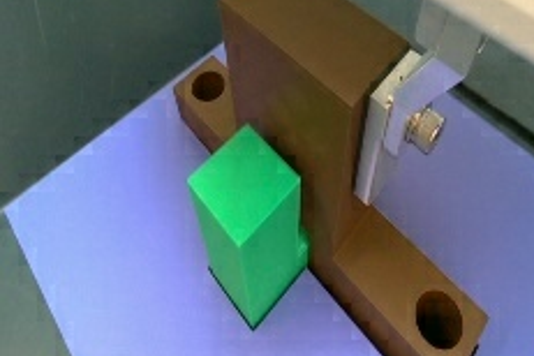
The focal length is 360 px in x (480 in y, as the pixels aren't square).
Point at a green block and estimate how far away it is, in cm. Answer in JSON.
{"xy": [246, 197], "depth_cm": 12.8}
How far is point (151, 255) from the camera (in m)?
0.18
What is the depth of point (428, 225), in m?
0.19
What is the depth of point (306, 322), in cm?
16.4
